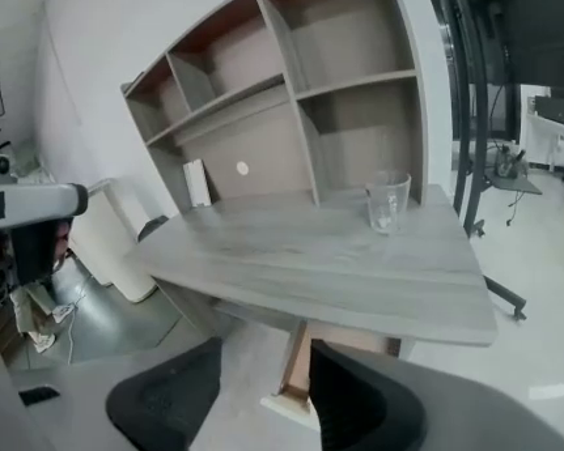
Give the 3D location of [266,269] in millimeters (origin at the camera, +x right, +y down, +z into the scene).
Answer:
(-29, 83, 360)

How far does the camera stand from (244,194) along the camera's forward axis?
786mm

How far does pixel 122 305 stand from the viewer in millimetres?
1076

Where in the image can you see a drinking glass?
(385, 203)

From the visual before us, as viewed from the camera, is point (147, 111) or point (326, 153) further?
point (147, 111)

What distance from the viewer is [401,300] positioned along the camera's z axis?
23.0cm

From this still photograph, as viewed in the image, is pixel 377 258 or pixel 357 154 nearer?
pixel 377 258

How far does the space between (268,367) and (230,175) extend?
2.956 feet

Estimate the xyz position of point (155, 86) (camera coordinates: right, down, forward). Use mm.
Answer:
(-493, -566, 621)

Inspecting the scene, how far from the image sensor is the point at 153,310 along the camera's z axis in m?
0.969

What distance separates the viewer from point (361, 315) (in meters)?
0.229

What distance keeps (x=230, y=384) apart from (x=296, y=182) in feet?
3.202

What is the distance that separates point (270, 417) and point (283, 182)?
0.962 metres

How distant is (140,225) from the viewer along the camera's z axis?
4.582ft

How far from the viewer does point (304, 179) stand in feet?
2.138

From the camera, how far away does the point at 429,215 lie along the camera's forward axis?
36.4cm

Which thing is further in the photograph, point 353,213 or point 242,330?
point 242,330

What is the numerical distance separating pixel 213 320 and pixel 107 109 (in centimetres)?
135.0
